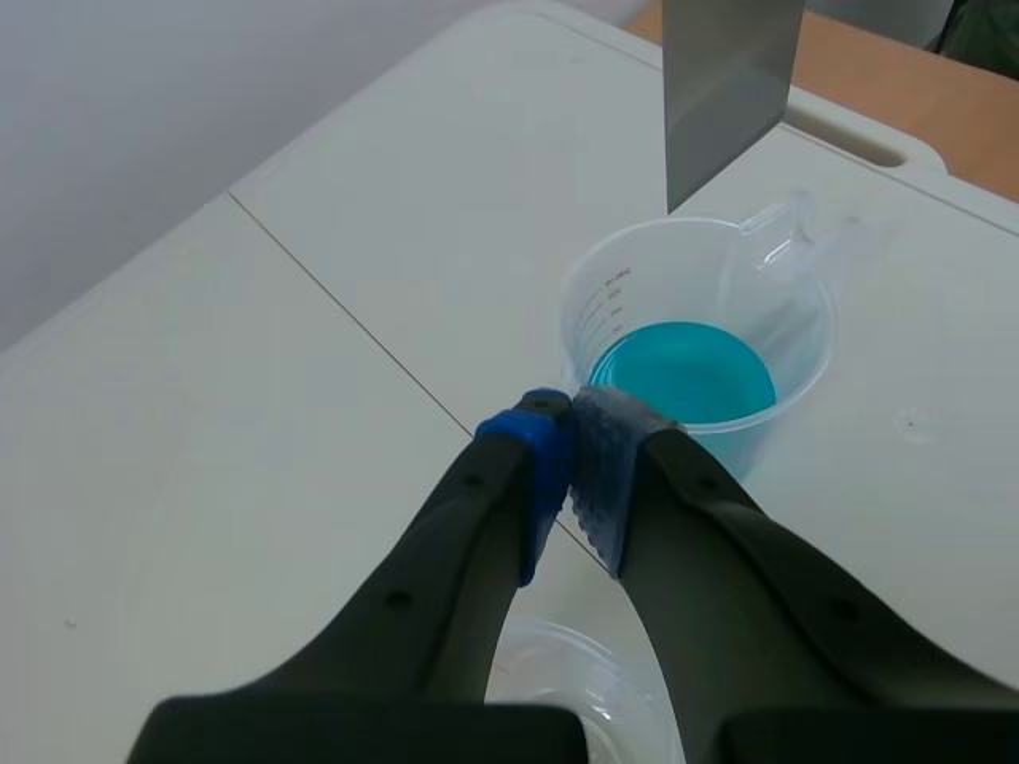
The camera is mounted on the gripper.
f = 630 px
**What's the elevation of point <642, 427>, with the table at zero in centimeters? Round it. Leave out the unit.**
16

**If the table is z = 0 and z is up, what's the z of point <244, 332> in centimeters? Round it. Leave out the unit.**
0

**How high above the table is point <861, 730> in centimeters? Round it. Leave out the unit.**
21

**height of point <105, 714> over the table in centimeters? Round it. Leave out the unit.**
0

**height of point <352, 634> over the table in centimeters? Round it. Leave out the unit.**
20

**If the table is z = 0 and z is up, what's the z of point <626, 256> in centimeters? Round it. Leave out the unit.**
7

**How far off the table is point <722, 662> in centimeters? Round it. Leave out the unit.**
17

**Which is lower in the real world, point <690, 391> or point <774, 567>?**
point <690, 391>

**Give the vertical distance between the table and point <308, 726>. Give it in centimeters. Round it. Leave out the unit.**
22

